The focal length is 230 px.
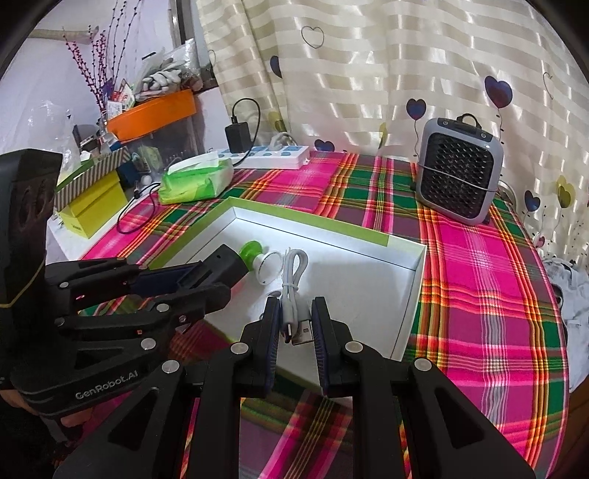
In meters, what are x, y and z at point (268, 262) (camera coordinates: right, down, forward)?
(-0.025, 0.015, 0.223)

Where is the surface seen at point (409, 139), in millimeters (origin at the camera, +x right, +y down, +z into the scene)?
(233, -216, 372)

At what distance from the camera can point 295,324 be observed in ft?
0.37

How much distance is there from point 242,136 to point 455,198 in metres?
0.41

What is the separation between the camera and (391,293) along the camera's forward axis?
189 millimetres

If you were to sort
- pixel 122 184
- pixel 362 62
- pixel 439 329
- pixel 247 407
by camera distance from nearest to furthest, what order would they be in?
pixel 247 407, pixel 439 329, pixel 362 62, pixel 122 184

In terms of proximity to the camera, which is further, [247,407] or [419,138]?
[419,138]

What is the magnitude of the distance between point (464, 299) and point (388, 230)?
123 millimetres

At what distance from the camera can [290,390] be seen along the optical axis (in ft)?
0.46

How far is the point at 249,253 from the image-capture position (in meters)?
0.21

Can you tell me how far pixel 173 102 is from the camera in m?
0.41

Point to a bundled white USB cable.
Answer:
[293, 280]

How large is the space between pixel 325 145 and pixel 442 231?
1.081ft

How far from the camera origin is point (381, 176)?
0.37 metres

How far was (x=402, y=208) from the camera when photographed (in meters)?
0.29

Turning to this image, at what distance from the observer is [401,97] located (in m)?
0.31

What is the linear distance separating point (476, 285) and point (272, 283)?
21.5 cm

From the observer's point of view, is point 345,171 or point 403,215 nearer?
point 403,215
